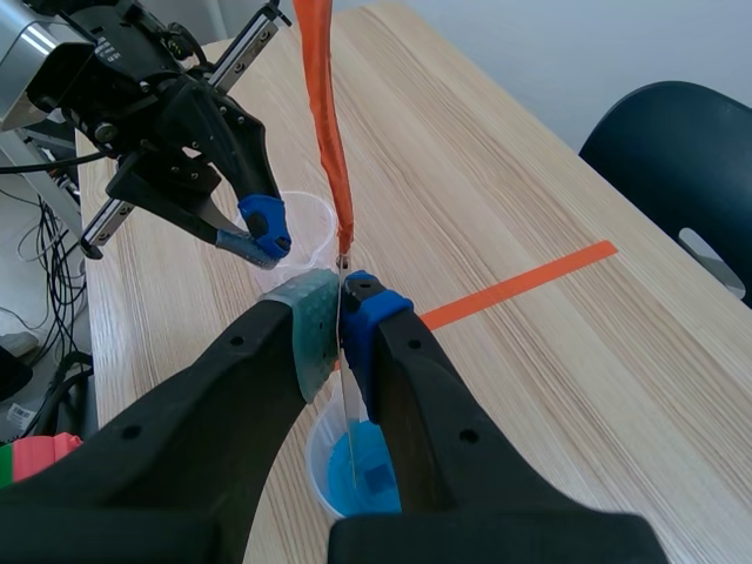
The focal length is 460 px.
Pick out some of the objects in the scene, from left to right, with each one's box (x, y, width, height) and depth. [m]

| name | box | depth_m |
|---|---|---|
| red and green object | [0, 432, 82, 56] | 0.343 |
| orange tape strip | [421, 241, 197, 89] | 0.455 |
| dark blue chair | [580, 82, 172, 225] | 0.551 |

